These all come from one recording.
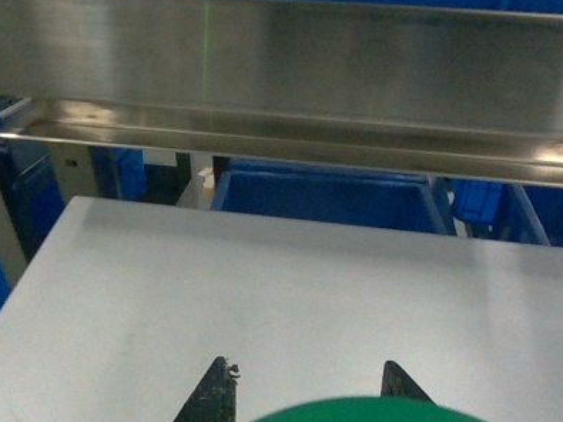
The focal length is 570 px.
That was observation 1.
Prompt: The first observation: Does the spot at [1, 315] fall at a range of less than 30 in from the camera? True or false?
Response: true

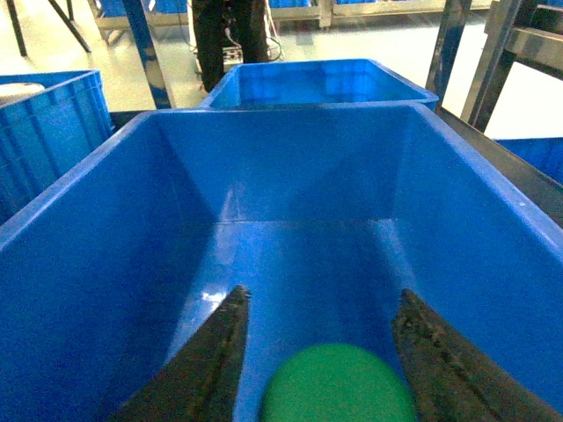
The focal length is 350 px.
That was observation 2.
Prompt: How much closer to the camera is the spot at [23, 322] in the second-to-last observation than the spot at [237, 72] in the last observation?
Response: 15.2 in

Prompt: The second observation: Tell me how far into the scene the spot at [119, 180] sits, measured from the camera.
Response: ~13.8 in

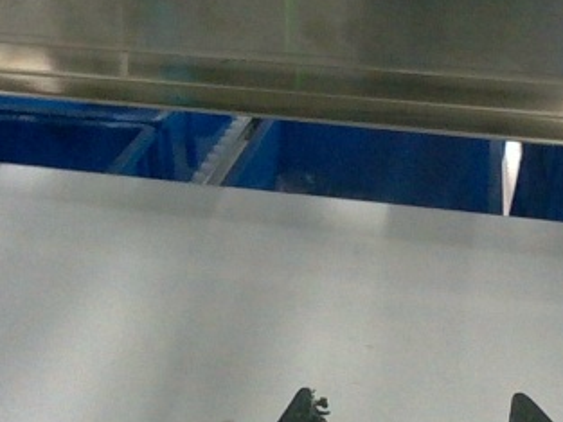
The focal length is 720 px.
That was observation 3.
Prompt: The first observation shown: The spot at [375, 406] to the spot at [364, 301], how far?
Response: ~13.1 in

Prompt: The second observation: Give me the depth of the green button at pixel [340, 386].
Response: ~3.5 in

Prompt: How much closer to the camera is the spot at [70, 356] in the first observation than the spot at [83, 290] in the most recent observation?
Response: 2.3 in

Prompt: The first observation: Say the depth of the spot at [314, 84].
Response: ~13.5 in

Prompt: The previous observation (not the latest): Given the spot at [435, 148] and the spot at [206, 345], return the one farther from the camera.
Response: the spot at [435, 148]

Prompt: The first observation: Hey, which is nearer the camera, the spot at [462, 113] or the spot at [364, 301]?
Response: the spot at [462, 113]

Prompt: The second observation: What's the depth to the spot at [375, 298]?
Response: ~15.5 in

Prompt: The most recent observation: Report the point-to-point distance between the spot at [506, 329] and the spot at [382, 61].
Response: ~5.9 in

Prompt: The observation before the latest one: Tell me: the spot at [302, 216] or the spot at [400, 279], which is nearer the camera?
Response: the spot at [400, 279]

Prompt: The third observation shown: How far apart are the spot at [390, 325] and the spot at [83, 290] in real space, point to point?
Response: ~6.7 in

